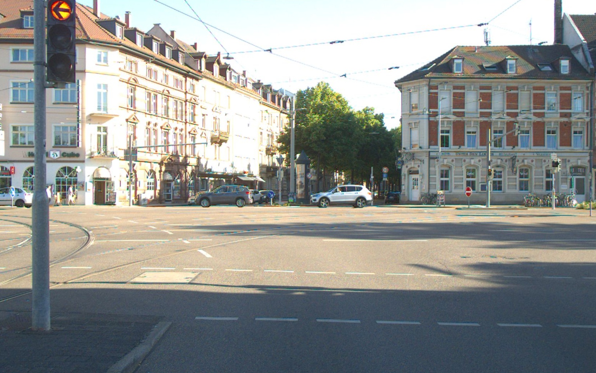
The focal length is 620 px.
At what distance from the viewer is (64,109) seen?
5711 cm

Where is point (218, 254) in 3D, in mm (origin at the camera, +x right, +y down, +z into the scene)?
(-1668, 1341, 12947)

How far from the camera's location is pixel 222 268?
10720 millimetres

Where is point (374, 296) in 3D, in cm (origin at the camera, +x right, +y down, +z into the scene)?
(105, 144, 856)

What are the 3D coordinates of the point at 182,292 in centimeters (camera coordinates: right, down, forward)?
(-155, 136, 839)

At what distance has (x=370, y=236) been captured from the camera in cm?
1796

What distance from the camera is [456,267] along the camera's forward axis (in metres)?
11.7

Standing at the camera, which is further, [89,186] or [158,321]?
[89,186]

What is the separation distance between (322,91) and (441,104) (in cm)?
1639

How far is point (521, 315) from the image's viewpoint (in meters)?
7.51

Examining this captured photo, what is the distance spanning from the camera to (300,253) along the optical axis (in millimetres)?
13392

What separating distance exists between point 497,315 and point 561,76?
55881mm

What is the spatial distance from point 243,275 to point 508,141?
52333 mm

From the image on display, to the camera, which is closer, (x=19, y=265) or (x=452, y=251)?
(x=19, y=265)

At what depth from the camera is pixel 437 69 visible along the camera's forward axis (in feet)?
193

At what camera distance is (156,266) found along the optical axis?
1097 cm

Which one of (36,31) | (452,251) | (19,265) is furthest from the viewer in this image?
(452,251)

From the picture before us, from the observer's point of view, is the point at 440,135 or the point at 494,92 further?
the point at 440,135

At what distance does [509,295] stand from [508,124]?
52.4 metres

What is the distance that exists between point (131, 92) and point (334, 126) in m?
21.6

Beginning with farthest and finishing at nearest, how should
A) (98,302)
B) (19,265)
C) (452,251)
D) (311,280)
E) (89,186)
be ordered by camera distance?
1. (89,186)
2. (452,251)
3. (19,265)
4. (311,280)
5. (98,302)

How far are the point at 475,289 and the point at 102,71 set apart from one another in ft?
177

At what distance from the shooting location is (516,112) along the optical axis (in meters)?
58.1
